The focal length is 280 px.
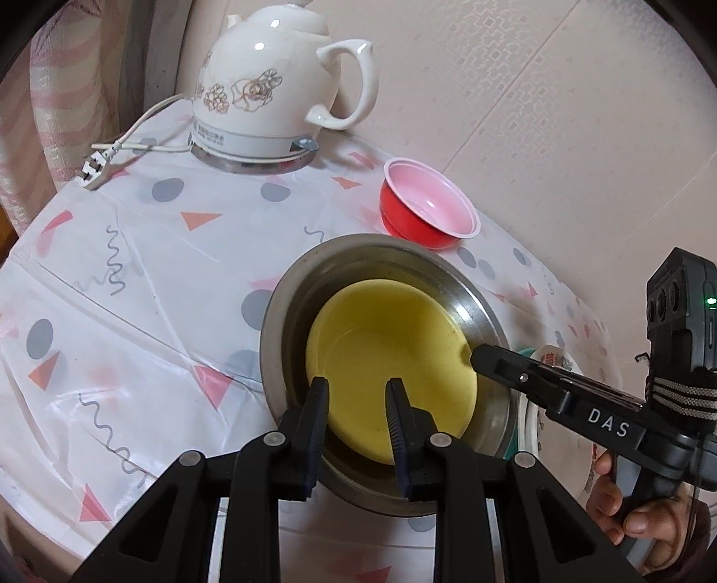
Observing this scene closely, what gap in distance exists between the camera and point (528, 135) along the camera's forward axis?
0.30 meters

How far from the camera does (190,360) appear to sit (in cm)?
14.6

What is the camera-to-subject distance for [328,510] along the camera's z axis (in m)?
0.13

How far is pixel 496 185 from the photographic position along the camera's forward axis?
0.39m

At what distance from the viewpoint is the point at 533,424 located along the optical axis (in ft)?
0.61

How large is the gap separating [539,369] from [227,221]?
0.24 metres

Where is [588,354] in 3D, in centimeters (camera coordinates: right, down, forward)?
(41.6, 10.4, 37.0)

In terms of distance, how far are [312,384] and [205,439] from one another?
83 mm

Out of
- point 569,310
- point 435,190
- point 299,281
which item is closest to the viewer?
point 299,281

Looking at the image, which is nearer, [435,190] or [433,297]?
[433,297]

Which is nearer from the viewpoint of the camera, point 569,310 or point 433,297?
point 433,297

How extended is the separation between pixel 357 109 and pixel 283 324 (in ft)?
0.63

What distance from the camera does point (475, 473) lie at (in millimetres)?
59

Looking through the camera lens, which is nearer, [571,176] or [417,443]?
[417,443]

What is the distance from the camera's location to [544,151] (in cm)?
31.4

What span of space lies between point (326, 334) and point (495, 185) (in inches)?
15.00

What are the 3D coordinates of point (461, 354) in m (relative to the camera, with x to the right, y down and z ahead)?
(0.074, 0.044, 0.189)

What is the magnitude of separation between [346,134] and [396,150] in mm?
77

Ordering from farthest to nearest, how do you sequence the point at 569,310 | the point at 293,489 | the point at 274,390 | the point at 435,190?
the point at 569,310, the point at 435,190, the point at 274,390, the point at 293,489

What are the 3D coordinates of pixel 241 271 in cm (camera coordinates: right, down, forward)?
(-8.5, -1.5, 19.1)

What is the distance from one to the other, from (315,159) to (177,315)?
0.23 m

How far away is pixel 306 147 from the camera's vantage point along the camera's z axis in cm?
25.2

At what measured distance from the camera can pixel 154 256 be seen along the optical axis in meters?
0.17
